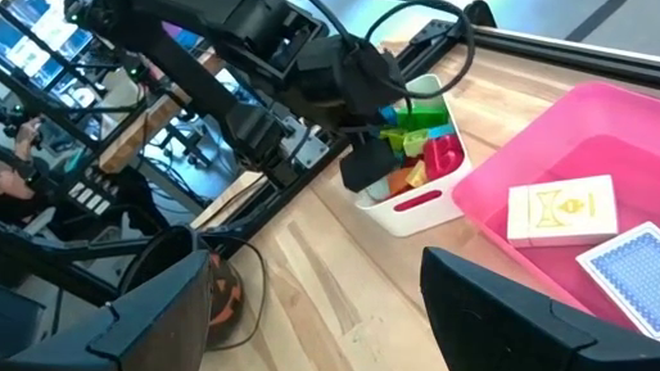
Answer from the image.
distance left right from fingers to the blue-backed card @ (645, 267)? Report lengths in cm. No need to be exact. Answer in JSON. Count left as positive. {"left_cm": -29}
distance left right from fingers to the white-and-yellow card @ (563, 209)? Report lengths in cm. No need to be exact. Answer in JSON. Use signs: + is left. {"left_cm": -26}
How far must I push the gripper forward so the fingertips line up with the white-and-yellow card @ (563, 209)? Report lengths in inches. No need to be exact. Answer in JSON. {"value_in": 11}
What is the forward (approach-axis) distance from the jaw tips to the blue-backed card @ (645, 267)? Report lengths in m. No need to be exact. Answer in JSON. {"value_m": 0.21}
